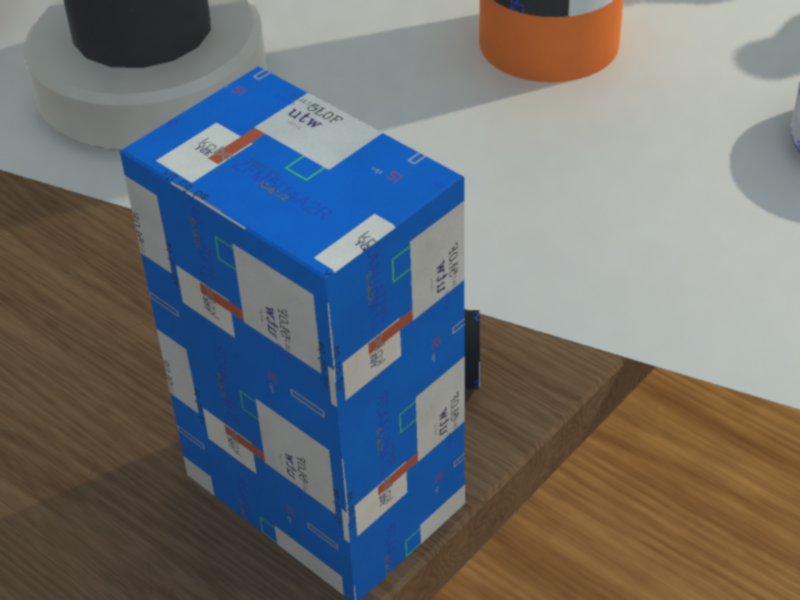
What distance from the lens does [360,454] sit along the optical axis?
1.573 feet

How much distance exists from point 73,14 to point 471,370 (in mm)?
286

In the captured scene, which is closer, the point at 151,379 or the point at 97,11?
the point at 151,379

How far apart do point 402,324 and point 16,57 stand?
0.417 meters

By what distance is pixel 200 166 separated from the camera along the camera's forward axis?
0.454 metres

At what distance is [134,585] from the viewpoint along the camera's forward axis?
21.21 inches

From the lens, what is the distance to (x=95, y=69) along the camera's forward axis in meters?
0.720

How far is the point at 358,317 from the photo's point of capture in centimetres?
43.9

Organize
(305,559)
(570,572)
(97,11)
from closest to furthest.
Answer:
(305,559) → (97,11) → (570,572)

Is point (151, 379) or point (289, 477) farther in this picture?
point (151, 379)

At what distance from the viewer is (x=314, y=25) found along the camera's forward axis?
2.642ft

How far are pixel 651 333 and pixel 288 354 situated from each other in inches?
8.66

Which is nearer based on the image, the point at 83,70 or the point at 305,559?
the point at 305,559

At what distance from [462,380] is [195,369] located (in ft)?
0.311

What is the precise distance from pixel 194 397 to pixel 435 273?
0.385 ft

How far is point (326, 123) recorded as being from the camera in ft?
1.537

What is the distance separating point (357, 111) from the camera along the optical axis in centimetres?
74.6

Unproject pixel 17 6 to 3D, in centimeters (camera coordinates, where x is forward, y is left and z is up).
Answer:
(82.9, 21.9, 16.8)

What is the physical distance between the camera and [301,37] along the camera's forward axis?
0.797m

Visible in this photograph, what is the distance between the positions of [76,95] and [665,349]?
311 millimetres

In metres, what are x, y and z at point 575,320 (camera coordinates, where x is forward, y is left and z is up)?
(0.631, -0.077, -0.009)

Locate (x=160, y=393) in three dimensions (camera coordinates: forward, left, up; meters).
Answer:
(0.608, 0.101, -0.039)

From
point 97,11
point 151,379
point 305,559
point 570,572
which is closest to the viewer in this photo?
point 305,559
